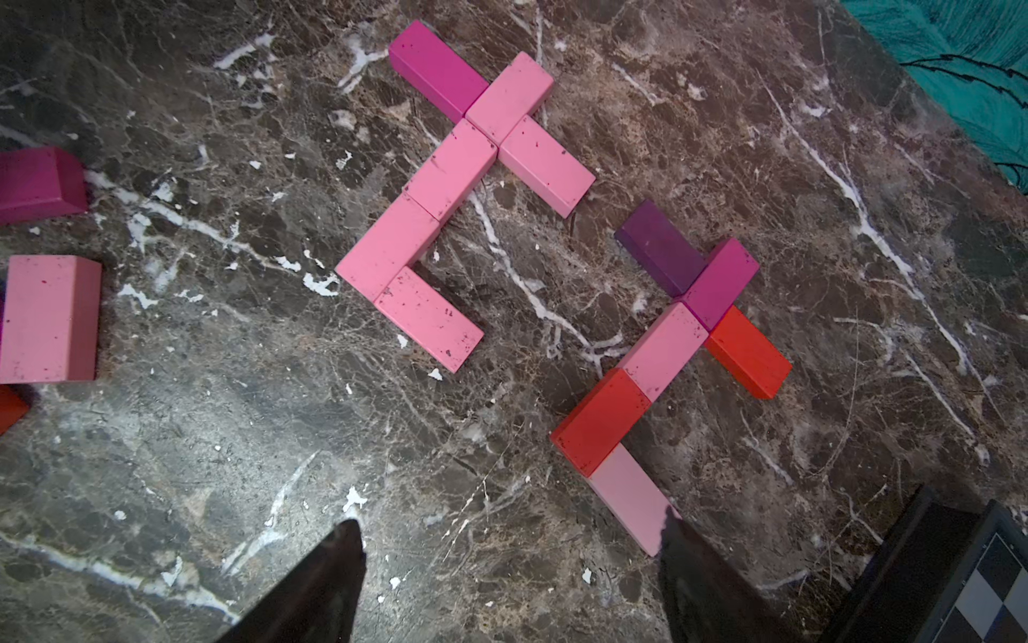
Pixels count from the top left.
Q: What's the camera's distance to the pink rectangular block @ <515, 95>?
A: 23.7 cm.
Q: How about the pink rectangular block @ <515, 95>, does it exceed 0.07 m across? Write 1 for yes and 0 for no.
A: 0
